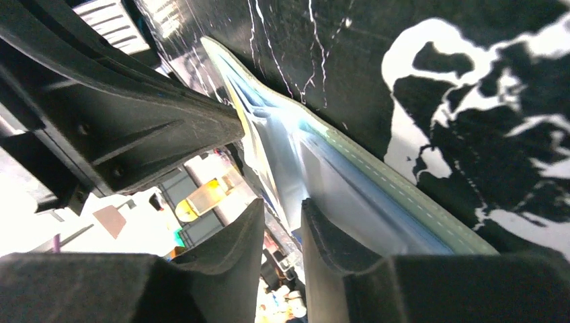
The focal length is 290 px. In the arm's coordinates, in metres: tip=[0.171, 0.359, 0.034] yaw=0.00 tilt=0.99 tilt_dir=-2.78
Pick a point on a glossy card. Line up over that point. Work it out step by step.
Glossy card: pixel (269, 158)
Where the gripper would land: (286, 198)
Offset right in the picture ≈ -0.017 m
Offset up in the picture ≈ 0.017 m
Picture right, in the arm's axes = (cos(yaw), sin(yaw)) = (cos(0.00), sin(0.00)) = (1.000, 0.000)
Picture up, in the arm's axes = (-sin(yaw), cos(yaw)) = (0.000, 1.000)
Move = offset right × picture right + offset up × picture up = -0.017 × (1.000, 0.000) + 0.017 × (0.000, 1.000) = (-0.017, 0.017) m
Goal = tip + move = (0.171, 0.359) + (-0.017, 0.017) = (0.154, 0.376) m
Length of the move = √((-0.017)² + 0.017²) = 0.024 m
Lined up before the move (within 0.02 m)? 0.024 ≥ 0.02, so no
